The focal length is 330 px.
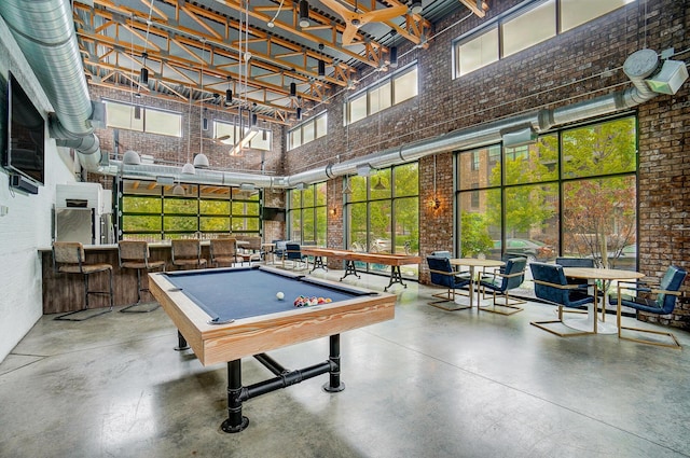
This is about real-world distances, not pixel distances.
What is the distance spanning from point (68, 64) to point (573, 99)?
697 centimetres

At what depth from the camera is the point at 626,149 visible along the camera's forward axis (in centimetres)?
516

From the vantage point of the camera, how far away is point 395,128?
8688mm

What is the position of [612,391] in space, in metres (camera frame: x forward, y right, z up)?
(2.74, 2.25, -1.37)

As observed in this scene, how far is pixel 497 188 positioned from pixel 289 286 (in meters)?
5.42

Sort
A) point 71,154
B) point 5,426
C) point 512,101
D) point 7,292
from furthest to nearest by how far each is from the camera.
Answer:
point 71,154 → point 512,101 → point 7,292 → point 5,426

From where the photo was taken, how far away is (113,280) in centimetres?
570

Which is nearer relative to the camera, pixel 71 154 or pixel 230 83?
pixel 71 154

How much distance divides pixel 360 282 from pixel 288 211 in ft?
22.0

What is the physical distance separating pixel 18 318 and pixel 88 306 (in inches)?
63.6

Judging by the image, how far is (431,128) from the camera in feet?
25.2

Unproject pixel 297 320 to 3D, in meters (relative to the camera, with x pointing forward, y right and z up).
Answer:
(1.93, -0.28, -0.54)

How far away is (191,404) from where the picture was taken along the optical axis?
2.51 m

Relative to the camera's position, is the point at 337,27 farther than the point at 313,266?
No

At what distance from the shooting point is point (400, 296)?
6.57 metres

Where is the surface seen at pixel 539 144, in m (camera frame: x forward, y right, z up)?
(6.17, 3.68, 1.59)

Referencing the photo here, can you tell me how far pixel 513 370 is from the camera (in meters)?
3.16

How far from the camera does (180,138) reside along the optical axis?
11812 millimetres

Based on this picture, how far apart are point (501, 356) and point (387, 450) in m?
2.08

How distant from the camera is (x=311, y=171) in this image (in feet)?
35.7

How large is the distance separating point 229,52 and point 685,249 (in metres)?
9.69

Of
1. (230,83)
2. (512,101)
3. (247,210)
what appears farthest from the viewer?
(247,210)

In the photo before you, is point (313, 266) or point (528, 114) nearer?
point (528, 114)
